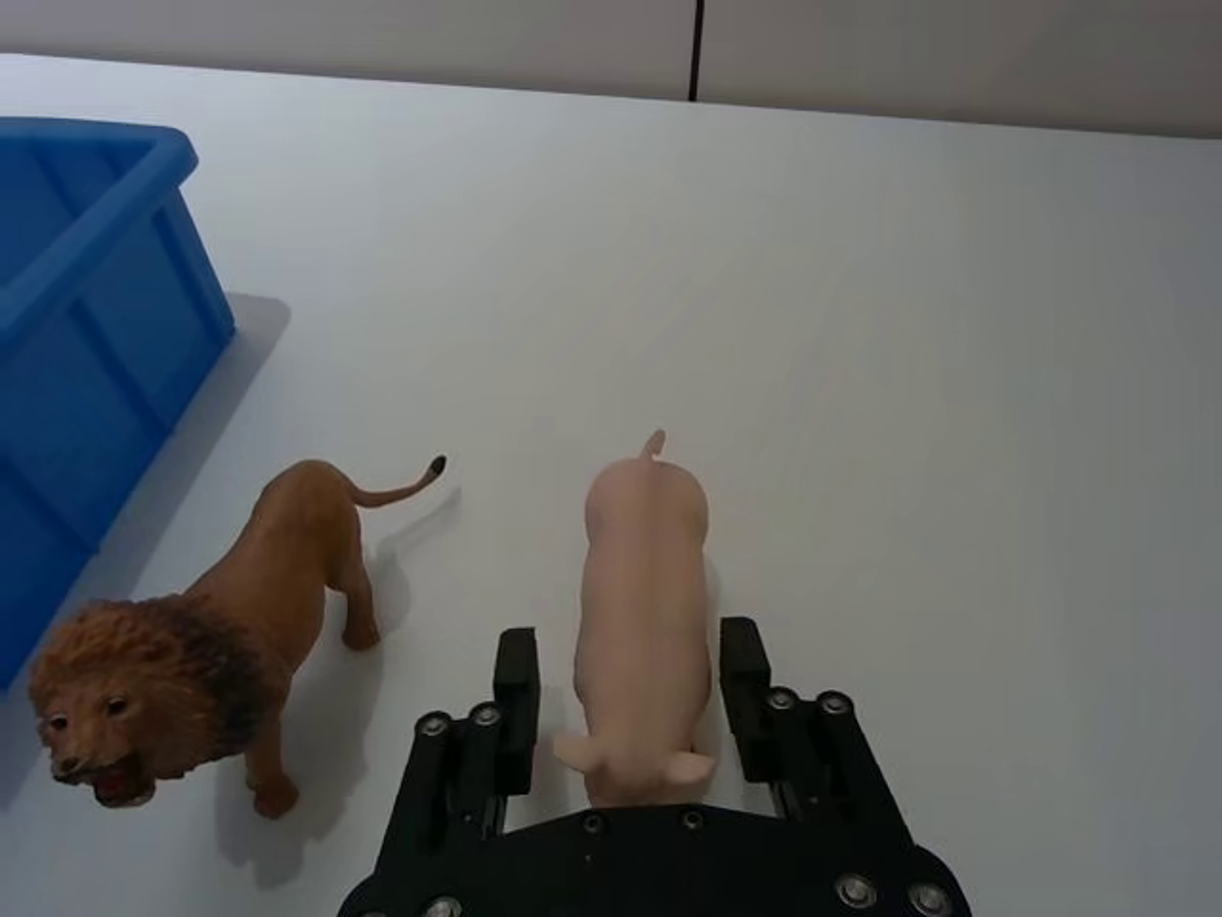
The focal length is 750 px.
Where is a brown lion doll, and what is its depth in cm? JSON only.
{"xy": [212, 660], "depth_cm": 13.2}
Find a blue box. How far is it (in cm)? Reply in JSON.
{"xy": [96, 251], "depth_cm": 19.9}
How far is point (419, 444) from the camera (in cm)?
24.5
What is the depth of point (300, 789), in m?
0.173
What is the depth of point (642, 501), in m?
0.176
